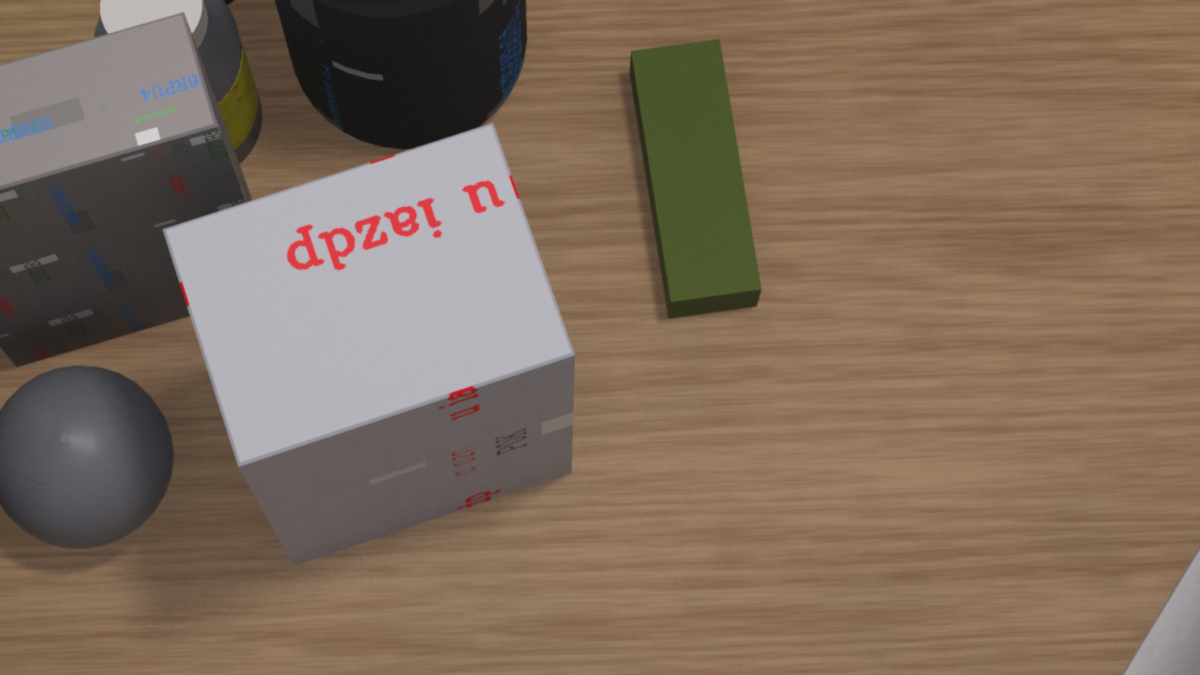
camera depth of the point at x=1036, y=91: 91.2 cm.
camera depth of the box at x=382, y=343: 72.4 cm.
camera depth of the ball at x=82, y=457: 82.0 cm.
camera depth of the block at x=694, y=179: 88.0 cm.
